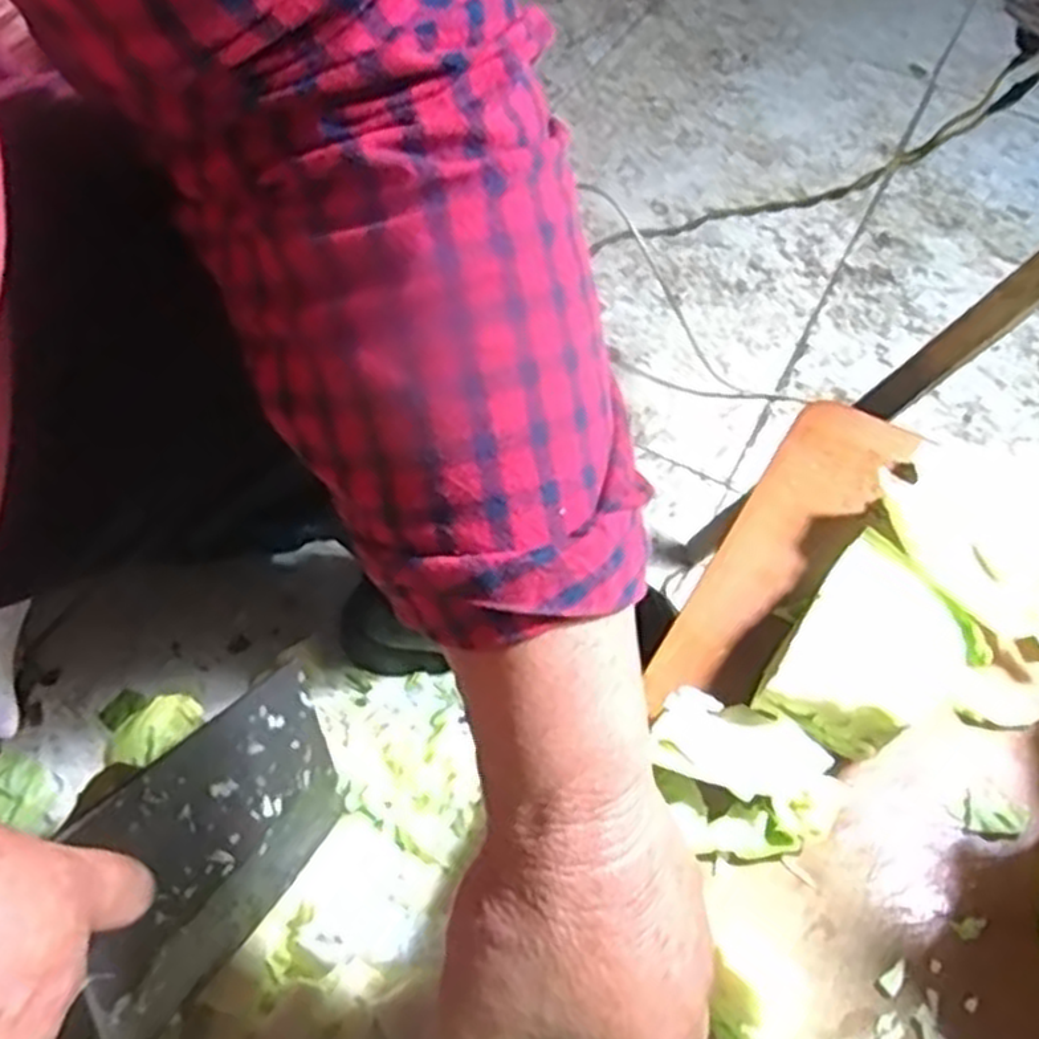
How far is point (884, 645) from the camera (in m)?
0.382
